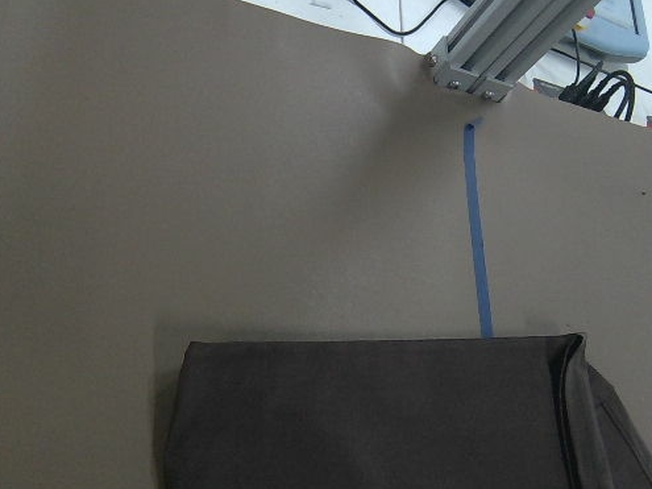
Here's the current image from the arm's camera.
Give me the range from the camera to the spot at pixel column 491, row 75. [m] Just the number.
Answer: 0.483
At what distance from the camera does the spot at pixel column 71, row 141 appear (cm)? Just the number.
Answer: 36.1
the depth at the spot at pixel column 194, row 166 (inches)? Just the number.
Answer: 15.2
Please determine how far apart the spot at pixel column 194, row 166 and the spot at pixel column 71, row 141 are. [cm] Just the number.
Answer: 7.2
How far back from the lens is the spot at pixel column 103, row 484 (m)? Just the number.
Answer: 0.297
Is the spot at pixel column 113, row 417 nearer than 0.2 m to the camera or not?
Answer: no
